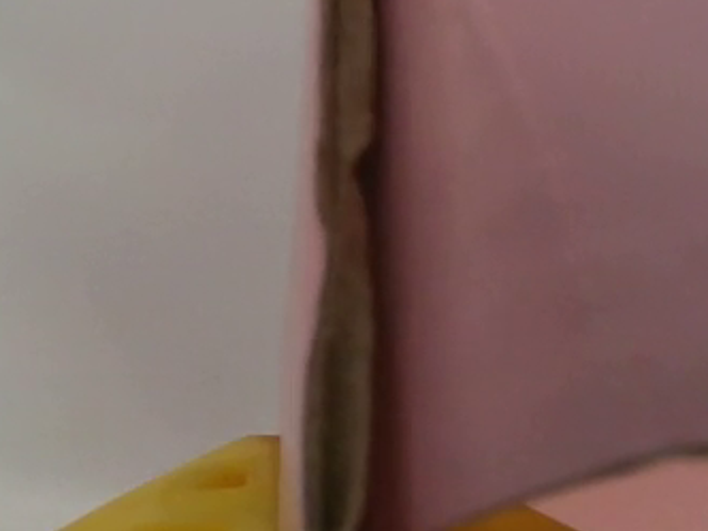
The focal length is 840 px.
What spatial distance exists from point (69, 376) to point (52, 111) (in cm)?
8.7

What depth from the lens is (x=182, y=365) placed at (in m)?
0.287

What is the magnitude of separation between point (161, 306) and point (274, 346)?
1.78 inches

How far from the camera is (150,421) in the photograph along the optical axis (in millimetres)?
279

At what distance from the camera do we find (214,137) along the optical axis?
30.3 cm

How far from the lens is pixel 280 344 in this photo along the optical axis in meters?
0.308

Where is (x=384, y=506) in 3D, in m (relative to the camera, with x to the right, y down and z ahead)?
(0.003, 0.021, 0.077)

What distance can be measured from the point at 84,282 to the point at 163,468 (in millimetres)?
66

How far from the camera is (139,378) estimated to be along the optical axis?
278 millimetres

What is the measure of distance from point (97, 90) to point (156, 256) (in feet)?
0.201

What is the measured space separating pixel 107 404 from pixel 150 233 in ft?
0.190

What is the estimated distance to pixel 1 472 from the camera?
25.2 centimetres

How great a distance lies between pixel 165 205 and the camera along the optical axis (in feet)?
0.950

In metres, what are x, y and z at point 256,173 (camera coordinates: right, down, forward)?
(-0.036, -0.035, 0.311)

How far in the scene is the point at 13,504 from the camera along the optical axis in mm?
253

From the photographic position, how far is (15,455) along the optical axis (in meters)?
0.255

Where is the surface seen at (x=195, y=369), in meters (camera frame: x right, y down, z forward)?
(-0.055, 0.035, 0.290)
